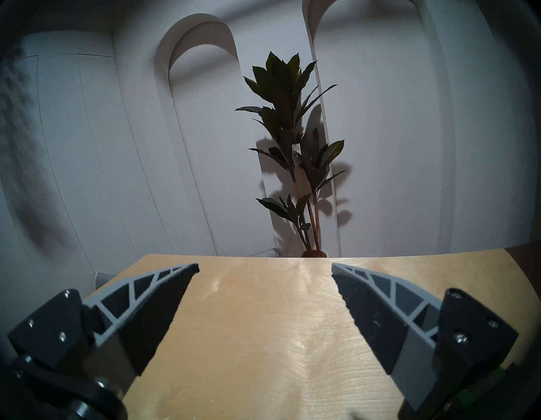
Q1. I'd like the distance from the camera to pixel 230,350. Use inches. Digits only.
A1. 13.7

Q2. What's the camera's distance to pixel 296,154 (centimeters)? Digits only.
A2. 125.2

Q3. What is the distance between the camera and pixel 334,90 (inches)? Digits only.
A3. 53.8

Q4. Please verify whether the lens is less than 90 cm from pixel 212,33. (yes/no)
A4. No.

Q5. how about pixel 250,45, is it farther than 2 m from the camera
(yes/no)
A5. No.

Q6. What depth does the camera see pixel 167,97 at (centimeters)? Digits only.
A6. 171.8

